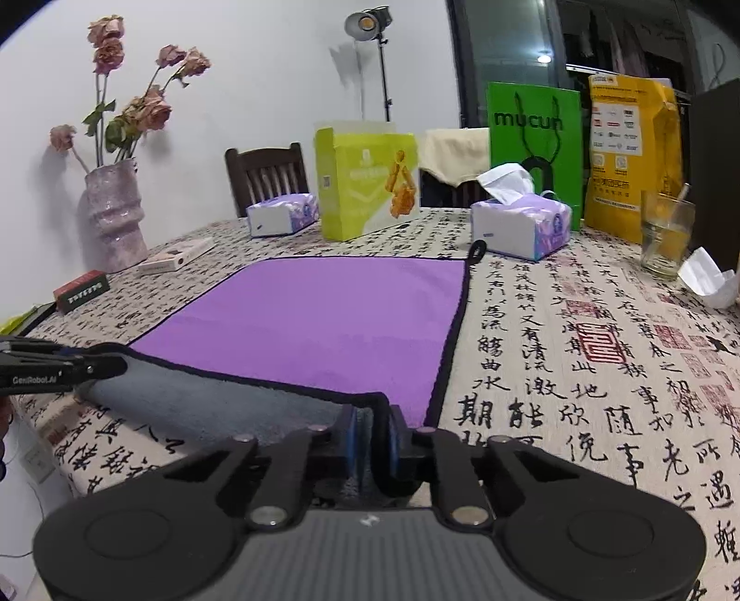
[request] Tell me the distance from the viewpoint to the vase. Report lengths in m.
[reply] 0.535 m
[request] What's the spatial distance between point (135,402) and point (333,394)? Report lengths in m.
[reply] 0.137 m
[request] Relative to the camera, is point (280,154) farther off than point (299,398)? Write 1 for yes and 0 for no.
[reply] 1
